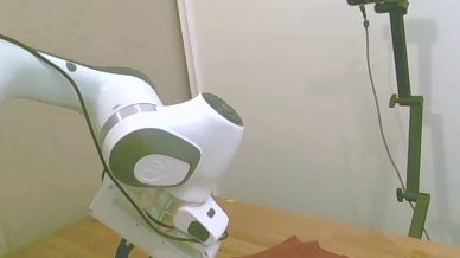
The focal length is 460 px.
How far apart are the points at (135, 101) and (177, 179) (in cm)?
10.8
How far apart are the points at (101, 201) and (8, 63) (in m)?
0.274
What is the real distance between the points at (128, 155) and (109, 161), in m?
0.028
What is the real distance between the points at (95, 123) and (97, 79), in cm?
5.7
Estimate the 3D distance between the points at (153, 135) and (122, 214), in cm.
19.7
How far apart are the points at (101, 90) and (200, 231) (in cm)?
22.8
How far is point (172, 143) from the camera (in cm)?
54.0
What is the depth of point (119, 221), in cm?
67.6
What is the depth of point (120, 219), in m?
0.675
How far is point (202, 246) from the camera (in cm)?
63.8
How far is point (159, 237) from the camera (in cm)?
66.4
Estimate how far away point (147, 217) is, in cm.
64.8
